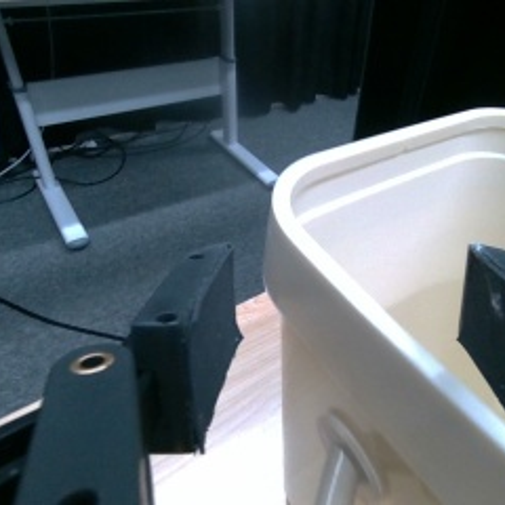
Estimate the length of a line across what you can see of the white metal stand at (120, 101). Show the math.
Real size ≈ 78.2 cm
Edges: (26, 129), (234, 68)
Size in the image = sqrt((234 - 26)^2 + (129 - 68)^2) = 217 px
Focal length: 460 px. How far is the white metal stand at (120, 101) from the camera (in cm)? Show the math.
Distance from the camera = focal length * real size / size in the image = 460 * 78.2 / 217 = 165.8 cm
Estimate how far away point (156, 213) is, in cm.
162.9
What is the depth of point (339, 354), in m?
0.136
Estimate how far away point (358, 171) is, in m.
0.195
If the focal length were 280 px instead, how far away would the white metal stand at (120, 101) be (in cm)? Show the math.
Distance from the camera = focal length * real size / size in the image = 280 * 78.2 / 217 = 100.9 cm
